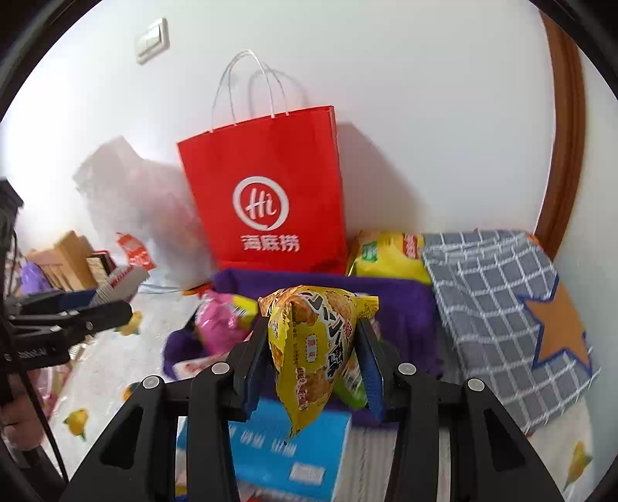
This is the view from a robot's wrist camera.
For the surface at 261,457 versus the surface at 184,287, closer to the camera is the surface at 261,457.
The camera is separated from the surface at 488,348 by 22 centimetres.
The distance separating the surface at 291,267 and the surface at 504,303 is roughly 35 centimetres.
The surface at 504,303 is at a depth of 27 centimetres.
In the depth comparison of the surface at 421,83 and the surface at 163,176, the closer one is the surface at 421,83.
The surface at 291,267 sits 38 centimetres from the camera.
